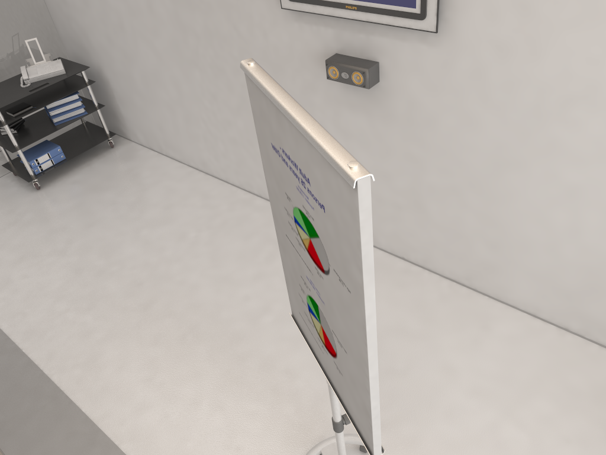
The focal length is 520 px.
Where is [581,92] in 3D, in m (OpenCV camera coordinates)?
(1.22, -0.59, 2.30)

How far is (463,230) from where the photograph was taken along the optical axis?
10.5 feet

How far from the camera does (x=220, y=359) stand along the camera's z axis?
3.25 m

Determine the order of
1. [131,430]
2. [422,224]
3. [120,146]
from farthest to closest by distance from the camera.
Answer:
[120,146]
[422,224]
[131,430]

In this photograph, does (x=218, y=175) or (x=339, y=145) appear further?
(x=218, y=175)

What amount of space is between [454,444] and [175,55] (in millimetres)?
3373

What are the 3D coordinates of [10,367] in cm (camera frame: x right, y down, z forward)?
(-189, 90, 339)

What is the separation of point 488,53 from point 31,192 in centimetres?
431

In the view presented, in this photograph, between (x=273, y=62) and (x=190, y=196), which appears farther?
(x=190, y=196)

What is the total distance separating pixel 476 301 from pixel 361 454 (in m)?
1.26

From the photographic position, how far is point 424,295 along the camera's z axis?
345cm

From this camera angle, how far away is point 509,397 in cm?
284

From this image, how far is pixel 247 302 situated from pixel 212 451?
105cm

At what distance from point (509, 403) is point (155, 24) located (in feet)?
11.9

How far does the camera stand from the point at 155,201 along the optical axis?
4.64 meters

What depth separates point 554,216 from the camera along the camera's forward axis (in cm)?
274

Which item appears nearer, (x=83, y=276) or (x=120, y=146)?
(x=83, y=276)

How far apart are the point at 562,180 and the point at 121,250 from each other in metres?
3.18

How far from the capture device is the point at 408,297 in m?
3.46

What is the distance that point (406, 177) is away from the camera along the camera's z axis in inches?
129

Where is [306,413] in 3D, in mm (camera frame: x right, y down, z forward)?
(21, 1030, 2905)

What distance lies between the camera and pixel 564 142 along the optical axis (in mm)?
2480

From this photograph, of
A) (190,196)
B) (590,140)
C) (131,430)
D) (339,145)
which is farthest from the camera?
(190,196)
